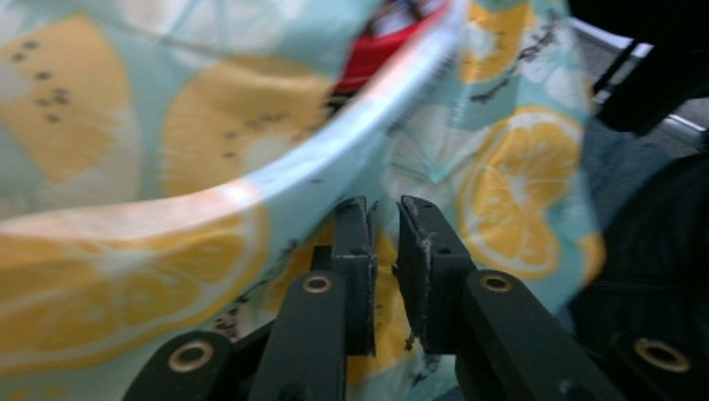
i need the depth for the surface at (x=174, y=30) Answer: 3.6 inches.
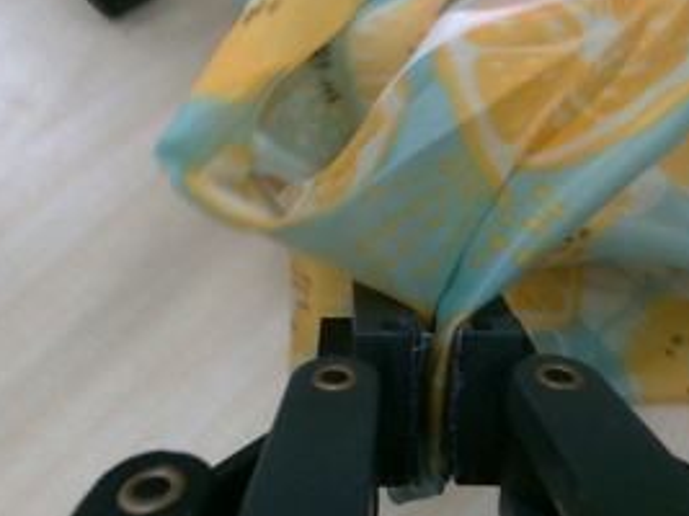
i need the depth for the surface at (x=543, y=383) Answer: 2.8 inches.
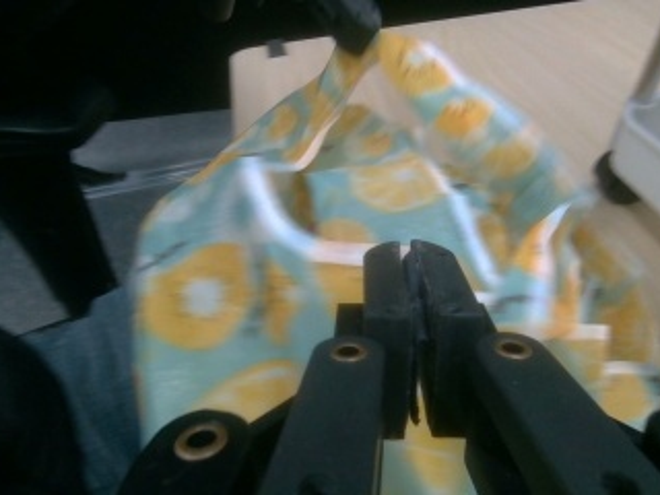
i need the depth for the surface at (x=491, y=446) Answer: 2.6 inches.
